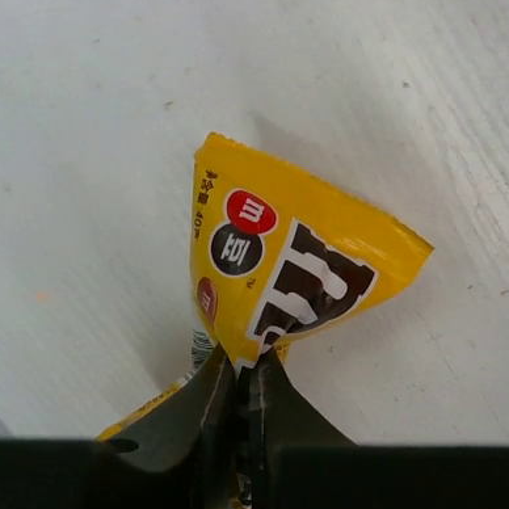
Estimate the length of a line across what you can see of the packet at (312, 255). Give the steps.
Actual span ≈ 6.0 cm
Endpoints: (190, 252), (425, 259)
Apparent span = √((425 - 190)² + (259 - 252)²) = 235 px
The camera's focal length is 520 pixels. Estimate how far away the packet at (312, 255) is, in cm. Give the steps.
Distance = focal length · actual span / apparent span = 520 · 6.0 / 235 = 13.3 cm
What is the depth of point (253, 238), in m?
0.126
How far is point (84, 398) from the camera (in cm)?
19.8
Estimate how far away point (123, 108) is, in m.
0.161
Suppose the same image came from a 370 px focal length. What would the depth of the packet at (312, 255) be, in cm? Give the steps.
Distance = focal length · actual span / apparent span = 370 · 6.0 / 235 = 9.4 cm
